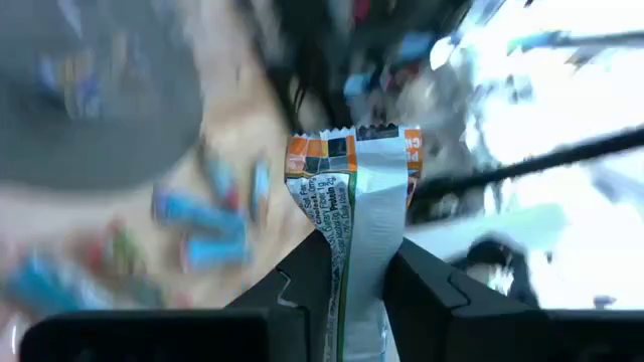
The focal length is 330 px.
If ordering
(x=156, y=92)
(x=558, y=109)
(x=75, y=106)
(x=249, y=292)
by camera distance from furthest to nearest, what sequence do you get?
1. (x=558, y=109)
2. (x=156, y=92)
3. (x=75, y=106)
4. (x=249, y=292)

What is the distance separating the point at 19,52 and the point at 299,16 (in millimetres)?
549

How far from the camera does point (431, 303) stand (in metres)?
0.07

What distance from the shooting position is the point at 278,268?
75mm

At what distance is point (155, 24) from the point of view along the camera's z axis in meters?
0.40

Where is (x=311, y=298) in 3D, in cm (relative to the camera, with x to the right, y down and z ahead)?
(-0.3, 2.3, 6.5)

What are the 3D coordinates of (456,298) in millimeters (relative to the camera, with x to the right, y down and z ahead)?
(25, 22, 62)

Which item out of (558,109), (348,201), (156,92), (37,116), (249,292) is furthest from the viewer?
(558,109)

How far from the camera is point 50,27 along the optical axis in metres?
0.28

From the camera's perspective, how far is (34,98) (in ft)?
0.82

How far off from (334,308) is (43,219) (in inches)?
9.88

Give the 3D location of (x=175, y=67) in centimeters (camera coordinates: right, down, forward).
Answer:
(-19.3, -15.0, 41.8)

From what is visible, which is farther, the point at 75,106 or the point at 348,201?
the point at 75,106

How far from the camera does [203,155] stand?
426 millimetres

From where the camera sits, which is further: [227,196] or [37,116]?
[227,196]

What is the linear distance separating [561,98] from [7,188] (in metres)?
2.26

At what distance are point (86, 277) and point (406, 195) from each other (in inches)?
10.82

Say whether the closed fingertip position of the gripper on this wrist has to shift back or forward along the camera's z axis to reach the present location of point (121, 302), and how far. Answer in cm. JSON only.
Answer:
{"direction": "forward", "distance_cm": 16.2}

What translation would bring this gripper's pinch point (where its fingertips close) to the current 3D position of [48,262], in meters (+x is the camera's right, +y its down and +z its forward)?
(-0.207, 0.037, 0.120)

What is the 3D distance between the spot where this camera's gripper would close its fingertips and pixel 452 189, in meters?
0.65

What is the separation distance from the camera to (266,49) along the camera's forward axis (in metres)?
0.72

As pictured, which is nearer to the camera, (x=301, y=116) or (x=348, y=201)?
(x=348, y=201)

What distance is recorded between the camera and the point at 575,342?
36mm

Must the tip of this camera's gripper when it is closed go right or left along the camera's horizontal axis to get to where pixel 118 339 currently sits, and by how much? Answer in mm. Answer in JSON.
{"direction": "left", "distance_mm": 33}

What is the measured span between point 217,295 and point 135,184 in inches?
6.16

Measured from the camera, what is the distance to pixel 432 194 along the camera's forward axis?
71.0cm

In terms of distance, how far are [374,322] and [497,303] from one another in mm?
42
